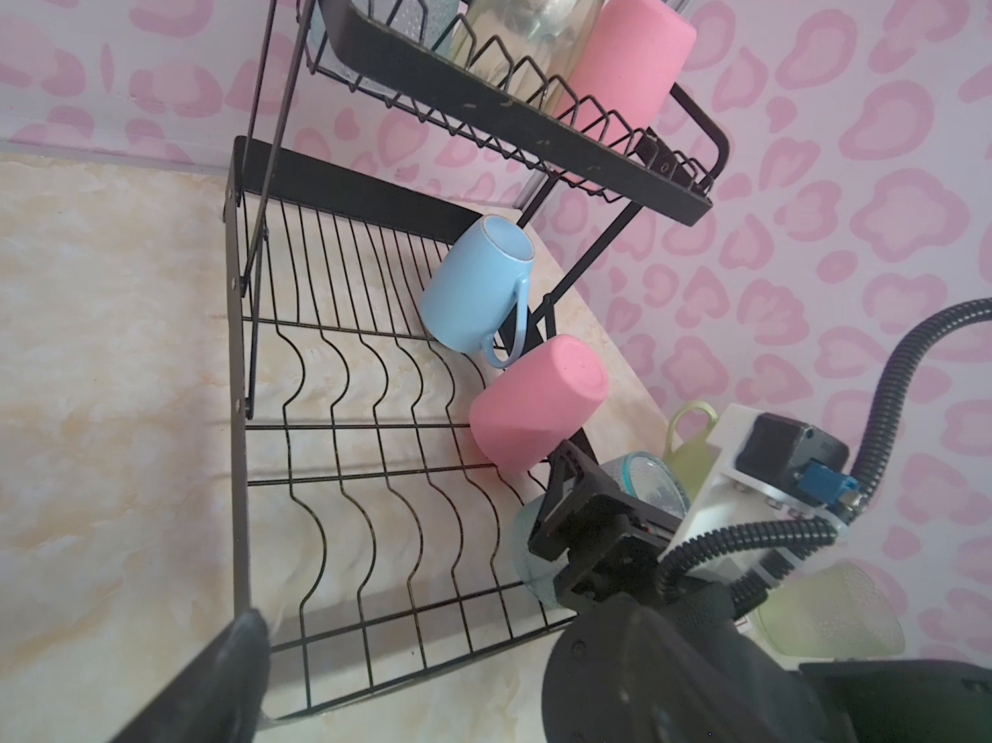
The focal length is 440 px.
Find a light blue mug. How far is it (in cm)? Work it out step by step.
Position in the image: (480, 286)
Opposite edges: (439, 267), (528, 304)
Span in pixels = sqrt((528 - 439)^2 + (304 - 267)^2) = 96 px
Actual span: about 8.8 cm
Depth = focal length * actual span / span in pixels = 440 * 8.8 / 96 = 40.3 cm
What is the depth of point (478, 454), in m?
0.39
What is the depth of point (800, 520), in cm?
18.0
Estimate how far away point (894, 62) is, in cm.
46.2
